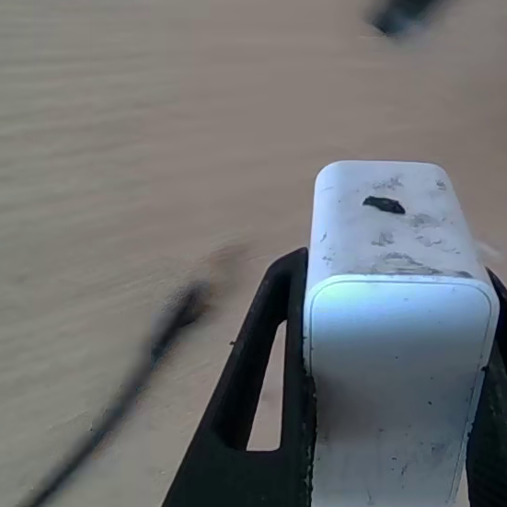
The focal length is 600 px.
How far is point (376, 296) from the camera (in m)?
0.093
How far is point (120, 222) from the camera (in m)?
0.233
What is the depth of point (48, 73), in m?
0.219
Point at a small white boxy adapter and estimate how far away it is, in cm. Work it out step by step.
Location: (403, 303)
Opposite edges: (305, 340), (492, 340)
Size in pixels = 492 - 305 = 187 px
True size ≈ 3.1 cm
Depth = focal length * true size / size in pixels = 600 * 3.1 / 187 = 9.9 cm
